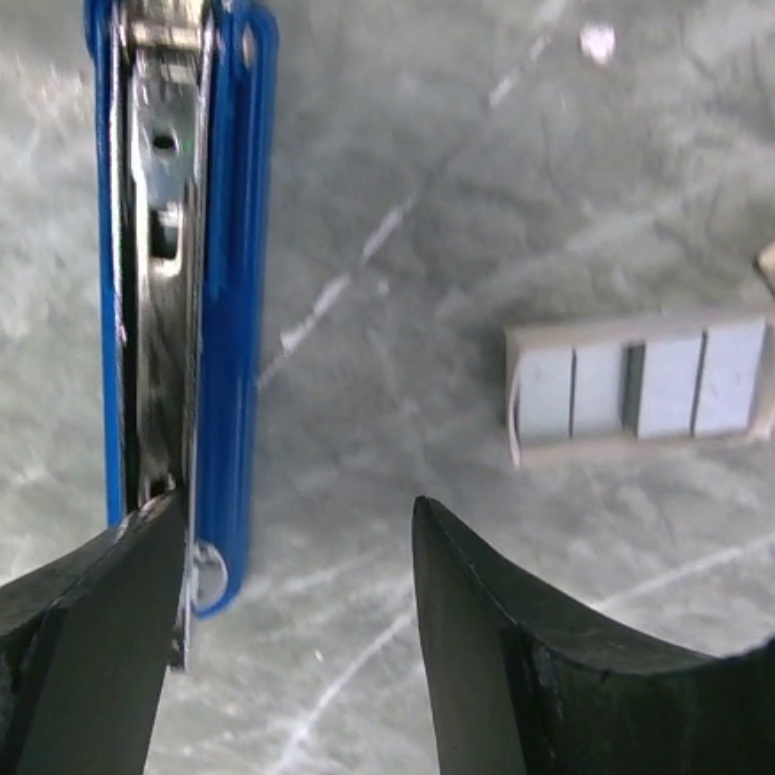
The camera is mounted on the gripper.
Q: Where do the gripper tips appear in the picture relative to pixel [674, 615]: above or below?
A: above
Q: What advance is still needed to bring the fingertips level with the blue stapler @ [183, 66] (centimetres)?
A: 3.7
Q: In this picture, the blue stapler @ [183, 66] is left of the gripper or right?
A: left
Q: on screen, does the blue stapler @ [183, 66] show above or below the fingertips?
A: above
